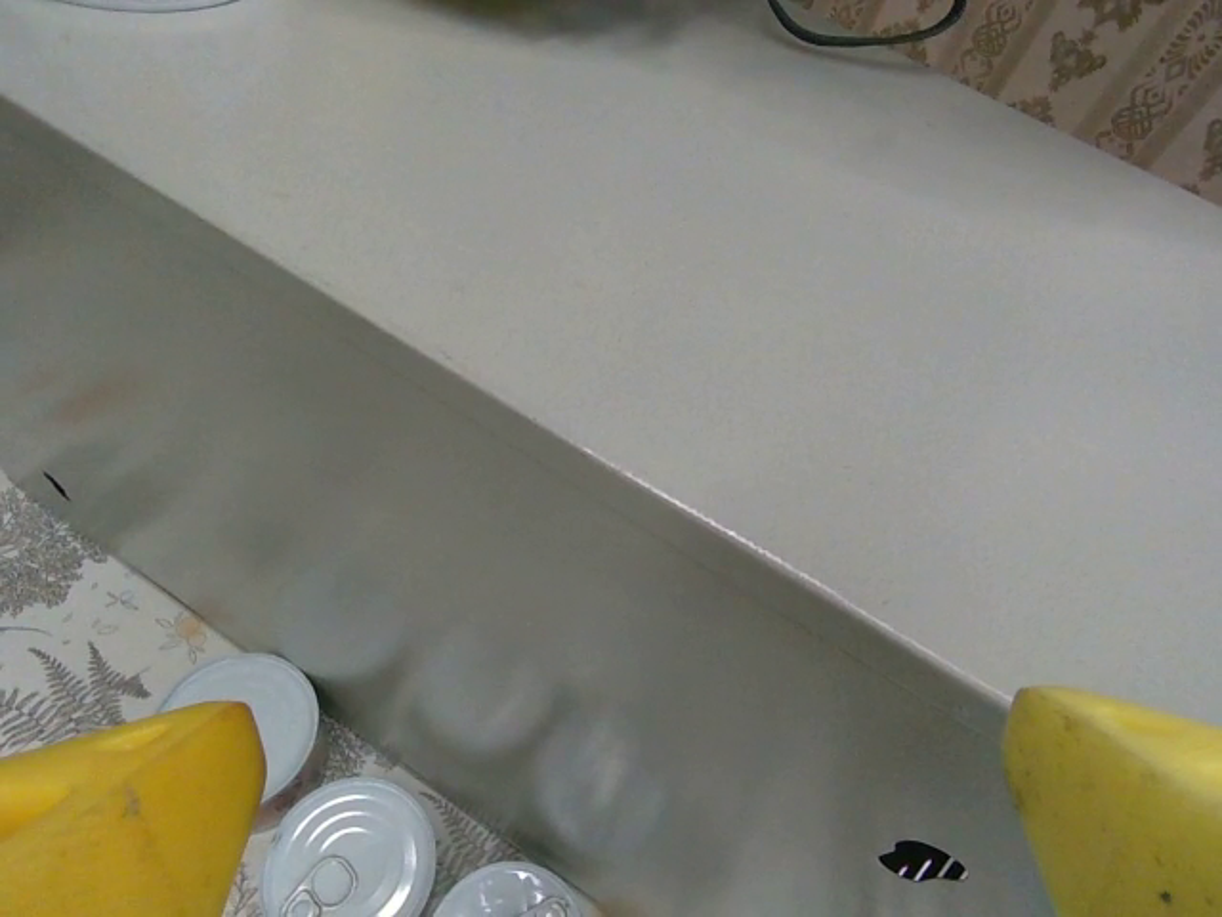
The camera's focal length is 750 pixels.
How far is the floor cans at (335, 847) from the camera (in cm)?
32.9
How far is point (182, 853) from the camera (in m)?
0.080
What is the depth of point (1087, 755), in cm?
7.8
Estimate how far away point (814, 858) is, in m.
0.191
